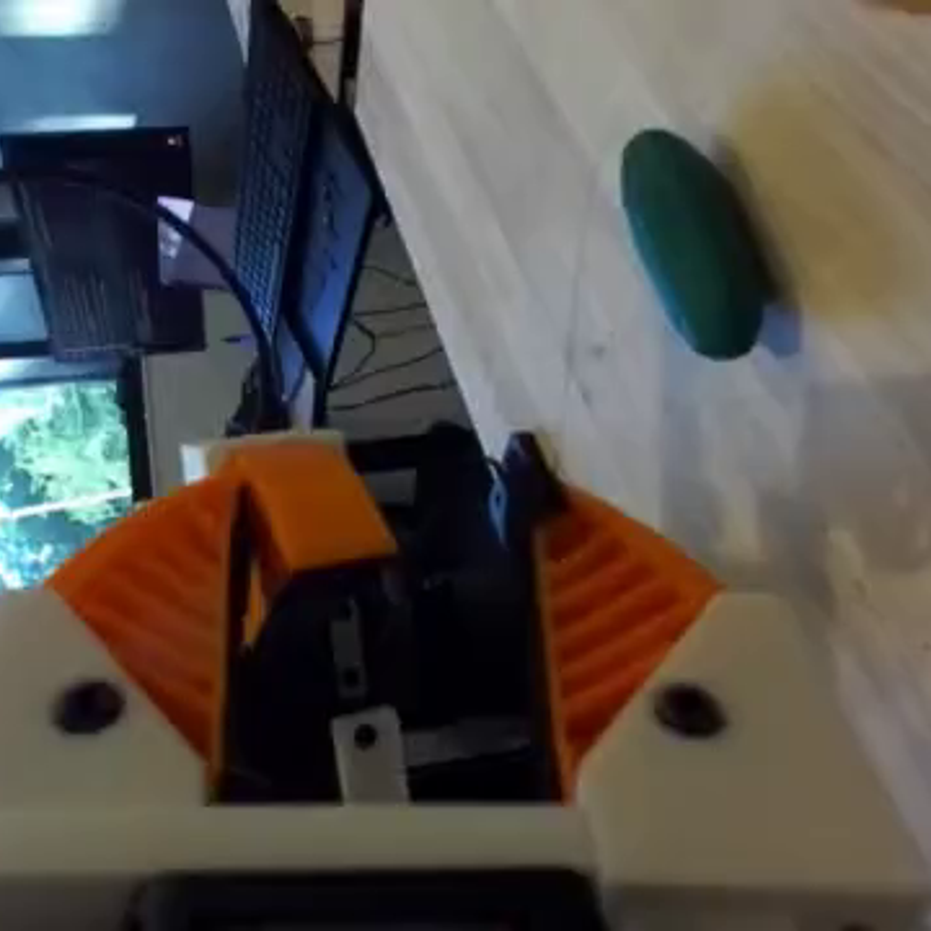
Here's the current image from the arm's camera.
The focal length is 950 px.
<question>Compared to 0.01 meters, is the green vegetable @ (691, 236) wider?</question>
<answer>Yep</answer>
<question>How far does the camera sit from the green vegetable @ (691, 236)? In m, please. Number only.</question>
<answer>0.295</answer>
